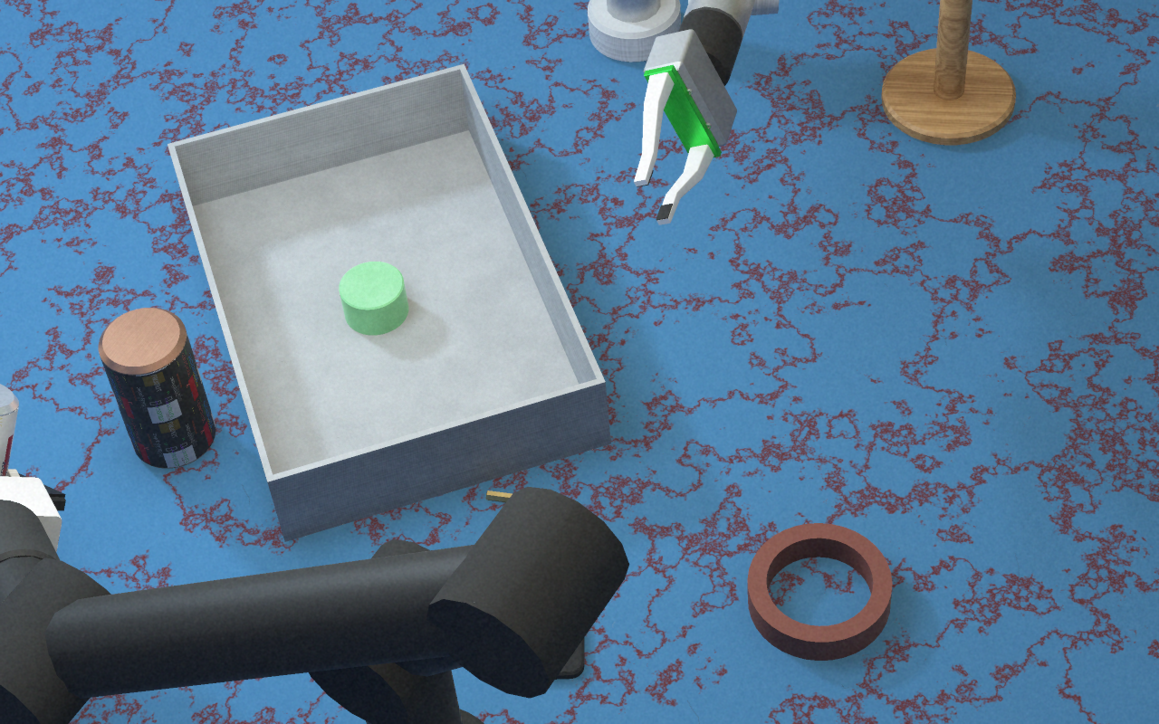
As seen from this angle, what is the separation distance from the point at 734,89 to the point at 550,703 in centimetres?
64.4

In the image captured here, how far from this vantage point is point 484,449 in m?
1.64

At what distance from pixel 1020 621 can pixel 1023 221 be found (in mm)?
396

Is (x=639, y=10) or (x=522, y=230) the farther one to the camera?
(x=639, y=10)

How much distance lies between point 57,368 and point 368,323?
0.26 metres

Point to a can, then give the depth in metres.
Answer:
(158, 386), 1.618 metres

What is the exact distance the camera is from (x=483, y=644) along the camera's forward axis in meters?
1.18

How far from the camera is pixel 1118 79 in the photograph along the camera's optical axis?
6.252 feet

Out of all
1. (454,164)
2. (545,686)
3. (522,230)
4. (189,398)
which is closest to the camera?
(545,686)

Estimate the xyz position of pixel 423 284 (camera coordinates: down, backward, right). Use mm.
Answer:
(-64, -1799, -129)

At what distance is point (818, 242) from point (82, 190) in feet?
2.10

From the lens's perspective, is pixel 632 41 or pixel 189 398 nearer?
pixel 189 398

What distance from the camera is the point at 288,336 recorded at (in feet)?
5.81

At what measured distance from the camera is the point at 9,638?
129.9cm

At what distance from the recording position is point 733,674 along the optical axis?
1.54 meters

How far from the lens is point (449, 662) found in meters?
1.26

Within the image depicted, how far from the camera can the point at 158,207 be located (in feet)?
6.18

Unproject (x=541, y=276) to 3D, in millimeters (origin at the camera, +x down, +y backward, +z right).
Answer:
(-69, -1745, -30)
